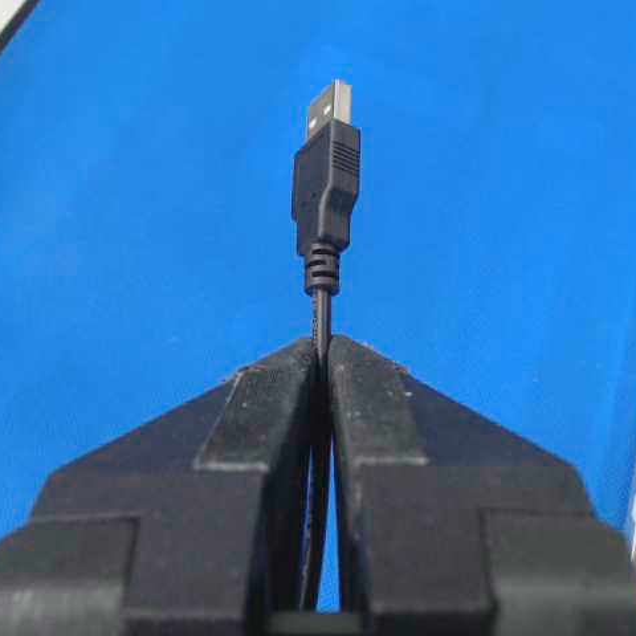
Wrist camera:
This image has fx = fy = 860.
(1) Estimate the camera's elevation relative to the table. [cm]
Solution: 26.4 centimetres
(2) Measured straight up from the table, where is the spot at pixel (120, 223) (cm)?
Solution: 0.0 centimetres
